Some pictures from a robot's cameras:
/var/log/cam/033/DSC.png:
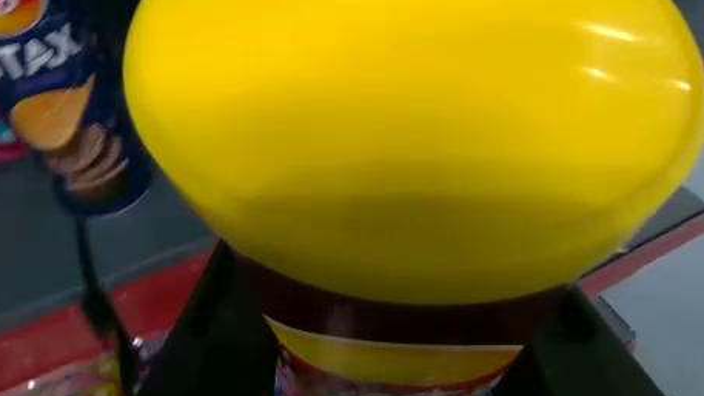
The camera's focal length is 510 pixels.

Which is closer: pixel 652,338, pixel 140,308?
pixel 140,308
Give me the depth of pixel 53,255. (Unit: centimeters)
31.4 centimetres
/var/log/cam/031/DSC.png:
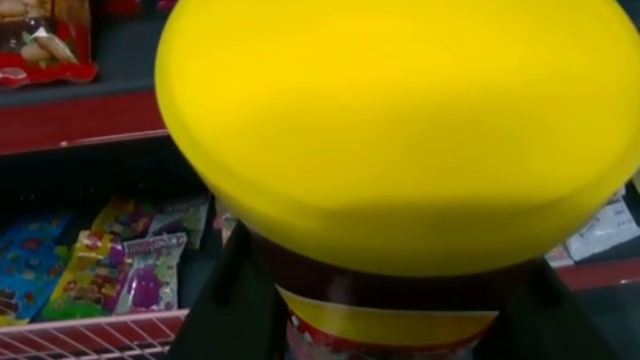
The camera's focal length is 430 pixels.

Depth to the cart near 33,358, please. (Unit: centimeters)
52.1 centimetres
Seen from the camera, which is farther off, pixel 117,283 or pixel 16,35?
pixel 117,283
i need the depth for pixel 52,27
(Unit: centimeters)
40.7 centimetres
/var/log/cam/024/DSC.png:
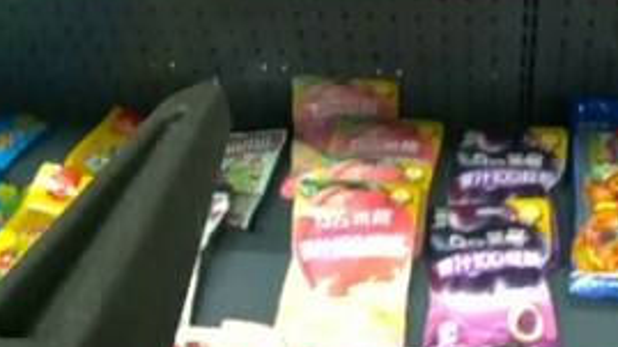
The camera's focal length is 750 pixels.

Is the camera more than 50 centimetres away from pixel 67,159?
yes
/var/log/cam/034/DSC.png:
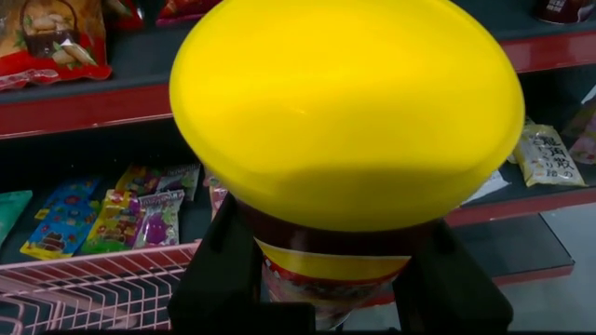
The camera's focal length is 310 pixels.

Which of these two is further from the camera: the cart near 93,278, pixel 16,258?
pixel 16,258
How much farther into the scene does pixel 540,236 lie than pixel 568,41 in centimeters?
72.1 centimetres
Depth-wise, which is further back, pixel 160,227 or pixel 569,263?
pixel 569,263
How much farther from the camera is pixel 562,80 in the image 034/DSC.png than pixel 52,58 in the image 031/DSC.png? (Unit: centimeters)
43.9 centimetres
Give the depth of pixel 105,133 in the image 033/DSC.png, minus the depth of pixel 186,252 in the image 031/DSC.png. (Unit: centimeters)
-47.7 centimetres
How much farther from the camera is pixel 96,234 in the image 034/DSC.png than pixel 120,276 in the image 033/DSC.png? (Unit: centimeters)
40.7 centimetres
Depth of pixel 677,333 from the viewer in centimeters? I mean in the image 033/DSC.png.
124.1 centimetres
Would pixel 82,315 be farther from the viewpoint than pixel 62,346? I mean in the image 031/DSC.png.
yes
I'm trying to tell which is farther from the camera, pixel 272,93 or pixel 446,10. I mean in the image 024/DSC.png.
pixel 272,93
